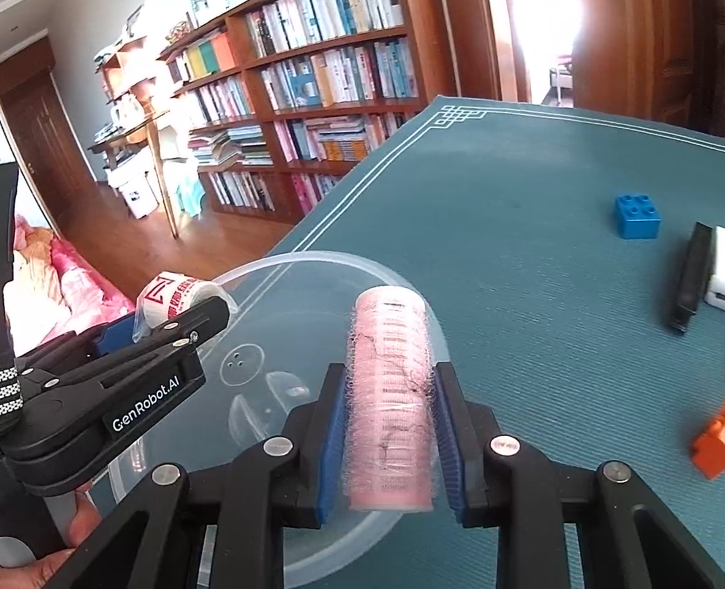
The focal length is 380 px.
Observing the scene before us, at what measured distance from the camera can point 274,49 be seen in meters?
1.223

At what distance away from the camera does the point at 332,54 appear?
1114 millimetres

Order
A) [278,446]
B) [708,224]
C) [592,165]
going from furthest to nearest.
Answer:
[592,165]
[708,224]
[278,446]

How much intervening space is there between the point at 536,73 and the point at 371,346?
9.697 feet

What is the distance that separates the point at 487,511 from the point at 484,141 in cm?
41.7

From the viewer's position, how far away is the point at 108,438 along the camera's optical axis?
87 mm

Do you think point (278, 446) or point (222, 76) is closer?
point (278, 446)

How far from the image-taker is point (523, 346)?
20.6cm

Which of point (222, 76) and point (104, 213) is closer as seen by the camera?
point (222, 76)

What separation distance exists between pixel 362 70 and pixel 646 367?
1.246m

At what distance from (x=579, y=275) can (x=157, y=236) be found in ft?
8.367

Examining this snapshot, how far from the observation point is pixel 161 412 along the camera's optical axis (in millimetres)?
109

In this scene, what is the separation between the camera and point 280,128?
4.871 feet

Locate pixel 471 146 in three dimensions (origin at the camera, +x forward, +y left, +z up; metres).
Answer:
(0.395, -0.124, 0.170)

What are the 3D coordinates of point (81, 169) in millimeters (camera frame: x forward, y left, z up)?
(3661, 3688, 1543)

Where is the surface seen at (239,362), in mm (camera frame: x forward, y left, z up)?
(254, 88, -48)

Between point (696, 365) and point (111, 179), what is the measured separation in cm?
321.3

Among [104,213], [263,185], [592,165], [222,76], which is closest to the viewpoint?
[592,165]

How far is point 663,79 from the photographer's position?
456 mm

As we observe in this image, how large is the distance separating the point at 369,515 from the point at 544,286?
0.596 feet

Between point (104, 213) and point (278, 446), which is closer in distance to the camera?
point (278, 446)

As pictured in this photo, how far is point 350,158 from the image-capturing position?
1.411 m

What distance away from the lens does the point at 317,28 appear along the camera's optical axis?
1.070m
